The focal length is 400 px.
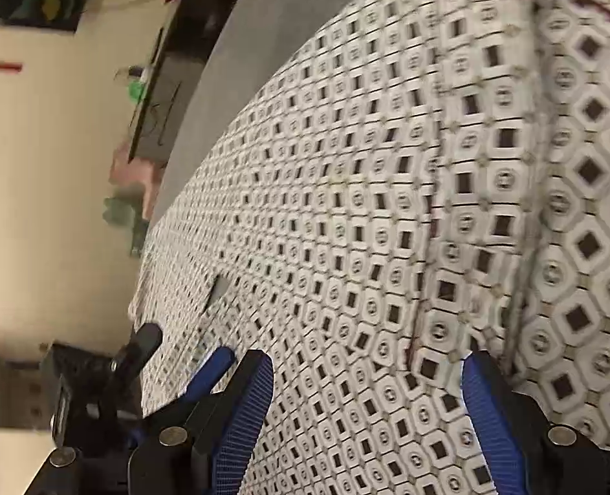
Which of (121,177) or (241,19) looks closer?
(241,19)

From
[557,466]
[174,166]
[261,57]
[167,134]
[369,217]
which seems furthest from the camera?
[167,134]

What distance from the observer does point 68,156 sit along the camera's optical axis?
2.414m

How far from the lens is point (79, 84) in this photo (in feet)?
6.502

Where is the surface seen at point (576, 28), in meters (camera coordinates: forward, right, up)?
(0.108, 0.097, 0.084)

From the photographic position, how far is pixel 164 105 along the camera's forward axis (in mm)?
1923

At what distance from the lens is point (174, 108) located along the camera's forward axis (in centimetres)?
195.1

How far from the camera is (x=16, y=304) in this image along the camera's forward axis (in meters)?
3.253

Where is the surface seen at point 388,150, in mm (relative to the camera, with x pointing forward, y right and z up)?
(196, 41, 49)

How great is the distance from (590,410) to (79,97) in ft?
8.680

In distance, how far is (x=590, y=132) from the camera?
10.6 cm

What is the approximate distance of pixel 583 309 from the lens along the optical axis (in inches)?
4.14

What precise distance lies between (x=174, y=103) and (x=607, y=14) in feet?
6.888

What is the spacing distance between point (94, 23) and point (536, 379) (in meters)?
2.337

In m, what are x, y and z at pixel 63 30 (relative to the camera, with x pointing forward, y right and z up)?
(1.589, -1.293, 1.108)

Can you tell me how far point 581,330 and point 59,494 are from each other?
0.150 meters

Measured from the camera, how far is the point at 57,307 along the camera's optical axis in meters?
3.547

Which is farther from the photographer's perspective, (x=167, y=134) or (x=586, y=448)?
(x=167, y=134)

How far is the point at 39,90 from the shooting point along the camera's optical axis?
1911 mm

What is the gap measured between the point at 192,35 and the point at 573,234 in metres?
2.006

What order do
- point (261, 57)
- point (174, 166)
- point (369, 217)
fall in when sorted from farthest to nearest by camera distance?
1. point (174, 166)
2. point (261, 57)
3. point (369, 217)

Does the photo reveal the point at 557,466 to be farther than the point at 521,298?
No

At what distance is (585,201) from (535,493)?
9.4cm
